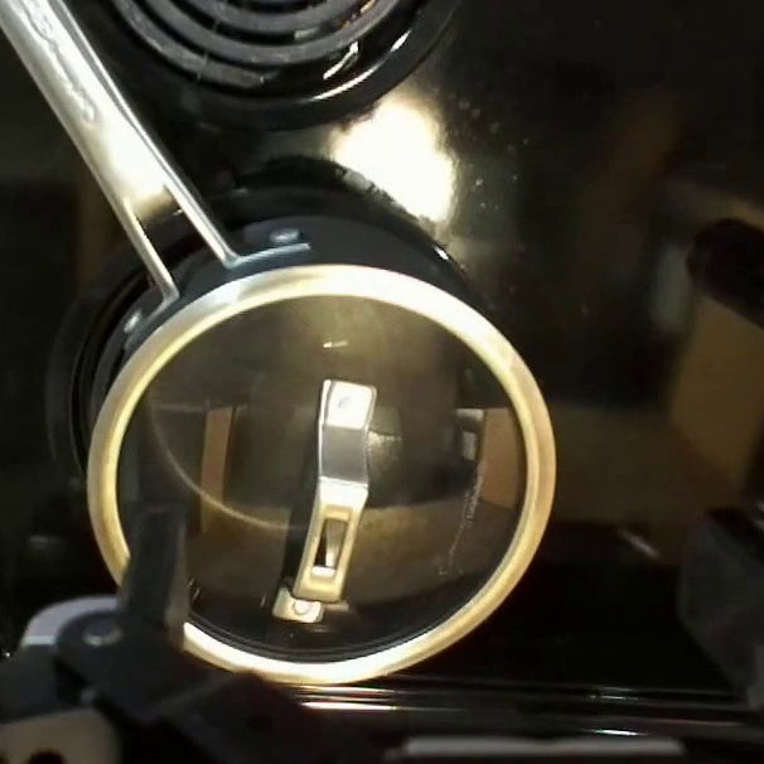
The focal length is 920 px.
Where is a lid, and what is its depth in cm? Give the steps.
Location: (327, 414)
Opposite edges: (90, 473), (552, 473)
Apparent span = 552 − 90 = 462 px
Physical span ≈ 17.4 cm
Depth = focal length × physical span / apparent span = 920 × 17.4 / 462 = 34.6 cm
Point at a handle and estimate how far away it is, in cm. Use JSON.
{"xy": [141, 180], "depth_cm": 31.9}
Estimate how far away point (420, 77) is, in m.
0.415
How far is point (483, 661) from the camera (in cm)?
56.4
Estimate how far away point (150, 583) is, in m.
0.132
